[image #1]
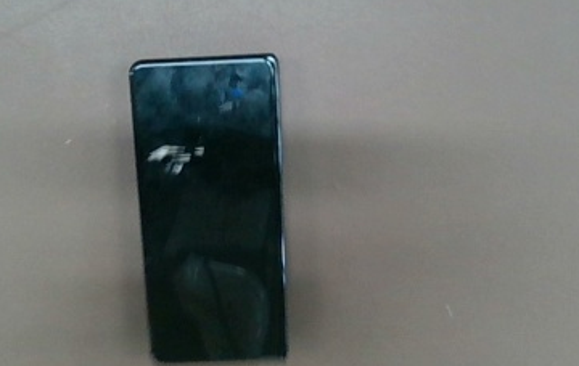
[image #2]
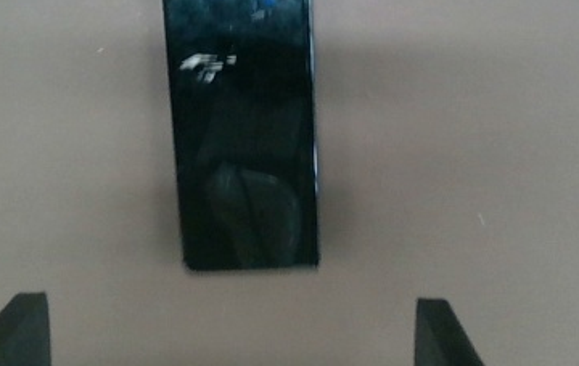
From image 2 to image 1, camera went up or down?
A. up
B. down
A. up
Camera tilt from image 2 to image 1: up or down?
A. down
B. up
B. up
